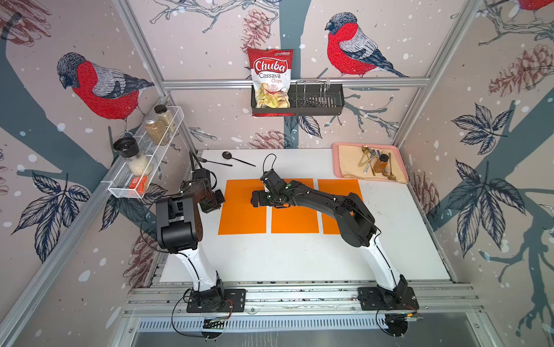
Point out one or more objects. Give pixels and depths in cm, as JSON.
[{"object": "black lid rice jar", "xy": [127, 148], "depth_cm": 64.3}, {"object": "wooden stick utensil", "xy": [390, 172], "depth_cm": 110.5}, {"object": "brown spice jar", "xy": [155, 129], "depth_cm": 76.1}, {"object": "tan spice jar", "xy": [163, 114], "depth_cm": 81.5}, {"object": "small red packet", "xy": [138, 183], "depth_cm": 64.4}, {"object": "small amber bottle", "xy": [380, 165], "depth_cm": 106.8}]
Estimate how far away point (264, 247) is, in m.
0.875
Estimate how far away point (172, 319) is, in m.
0.696
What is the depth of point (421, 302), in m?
0.750
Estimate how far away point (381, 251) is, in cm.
61.3
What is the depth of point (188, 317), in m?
0.718
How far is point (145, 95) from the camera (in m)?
0.865
